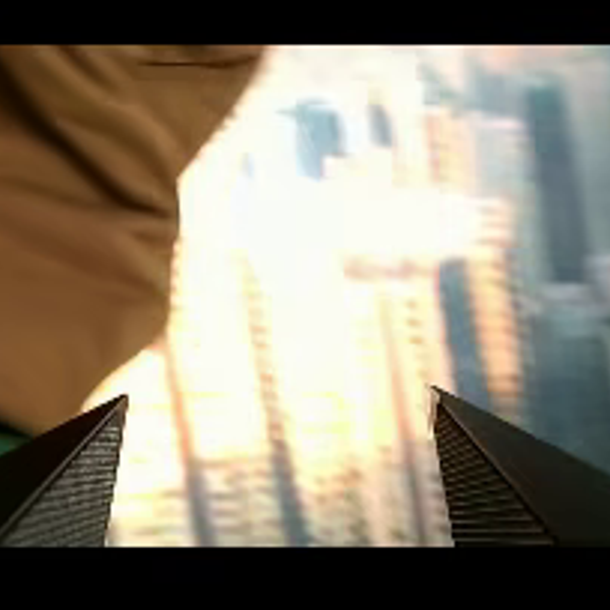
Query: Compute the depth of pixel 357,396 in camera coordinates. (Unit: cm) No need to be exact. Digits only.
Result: 37
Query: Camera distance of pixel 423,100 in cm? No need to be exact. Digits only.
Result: 39
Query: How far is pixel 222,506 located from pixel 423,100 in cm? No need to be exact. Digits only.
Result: 24
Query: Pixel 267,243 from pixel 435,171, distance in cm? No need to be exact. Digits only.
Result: 10
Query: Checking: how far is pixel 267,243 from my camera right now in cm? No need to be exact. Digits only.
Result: 36
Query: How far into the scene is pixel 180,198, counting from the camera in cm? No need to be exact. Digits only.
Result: 34
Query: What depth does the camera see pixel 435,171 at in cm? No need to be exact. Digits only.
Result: 39
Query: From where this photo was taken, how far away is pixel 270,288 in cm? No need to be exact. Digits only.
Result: 36
